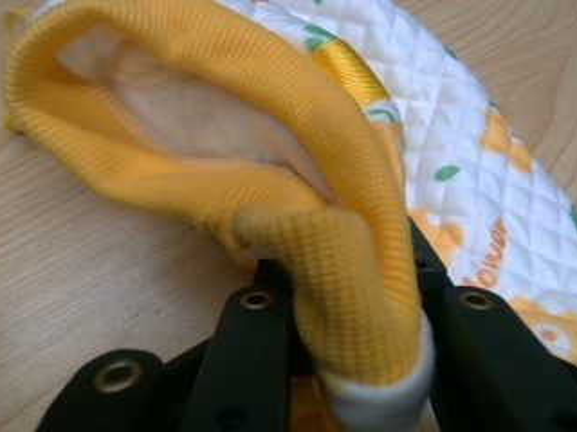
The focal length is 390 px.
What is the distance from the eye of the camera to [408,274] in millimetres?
71

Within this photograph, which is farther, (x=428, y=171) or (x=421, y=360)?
(x=428, y=171)

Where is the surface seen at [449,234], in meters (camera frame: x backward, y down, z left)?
(-0.107, 0.005, -0.045)

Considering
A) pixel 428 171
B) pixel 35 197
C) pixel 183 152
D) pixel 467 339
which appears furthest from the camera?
pixel 35 197

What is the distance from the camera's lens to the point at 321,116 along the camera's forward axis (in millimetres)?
77

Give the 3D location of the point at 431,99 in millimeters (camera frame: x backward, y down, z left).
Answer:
(-131, -40, -49)

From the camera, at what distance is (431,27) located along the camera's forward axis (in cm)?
19.8

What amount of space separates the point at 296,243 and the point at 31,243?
0.11m

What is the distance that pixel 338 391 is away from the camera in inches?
2.64

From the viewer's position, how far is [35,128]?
0.295 ft

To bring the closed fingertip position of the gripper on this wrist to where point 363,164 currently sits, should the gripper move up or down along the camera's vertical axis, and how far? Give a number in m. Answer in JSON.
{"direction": "up", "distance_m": 0.017}

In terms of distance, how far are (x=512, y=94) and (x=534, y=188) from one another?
0.298 feet

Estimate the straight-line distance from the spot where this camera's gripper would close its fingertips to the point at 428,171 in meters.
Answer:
0.04

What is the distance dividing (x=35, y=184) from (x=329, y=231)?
0.13 meters

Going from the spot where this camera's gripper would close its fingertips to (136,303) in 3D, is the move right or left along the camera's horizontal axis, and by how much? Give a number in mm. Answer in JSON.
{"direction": "left", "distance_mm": 64}

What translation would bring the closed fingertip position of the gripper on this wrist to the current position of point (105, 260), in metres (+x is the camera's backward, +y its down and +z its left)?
(-0.021, 0.007, 0.076)

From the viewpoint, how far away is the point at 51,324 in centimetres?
12.4

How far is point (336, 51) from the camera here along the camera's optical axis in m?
0.11

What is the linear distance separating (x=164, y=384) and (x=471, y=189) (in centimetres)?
9.3

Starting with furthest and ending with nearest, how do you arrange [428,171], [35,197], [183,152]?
[35,197] → [428,171] → [183,152]

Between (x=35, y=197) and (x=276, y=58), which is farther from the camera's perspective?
(x=35, y=197)

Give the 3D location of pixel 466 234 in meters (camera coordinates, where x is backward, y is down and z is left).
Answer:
(-0.104, 0.005, -0.048)

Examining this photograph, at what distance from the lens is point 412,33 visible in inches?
5.60

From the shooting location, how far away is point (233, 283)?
5.31 inches

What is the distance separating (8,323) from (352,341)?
114 mm

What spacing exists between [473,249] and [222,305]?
8.0 centimetres

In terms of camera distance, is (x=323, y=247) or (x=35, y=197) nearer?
(x=323, y=247)
